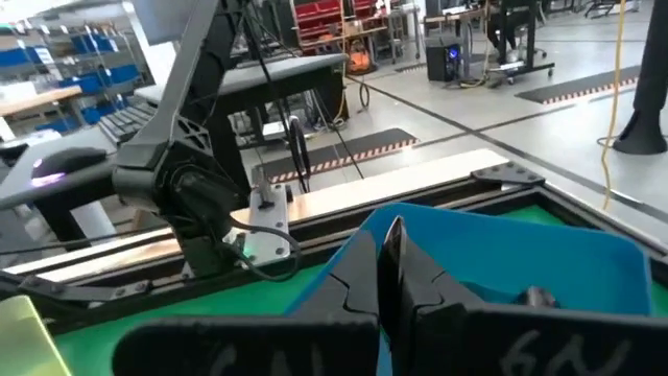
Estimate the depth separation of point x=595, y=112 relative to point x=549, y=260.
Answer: 2.538 metres
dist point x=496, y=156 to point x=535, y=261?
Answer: 0.257 metres
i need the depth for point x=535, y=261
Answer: 0.266 metres
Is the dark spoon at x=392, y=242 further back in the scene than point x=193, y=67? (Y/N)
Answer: N
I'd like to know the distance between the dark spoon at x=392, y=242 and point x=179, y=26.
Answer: 1.177 metres
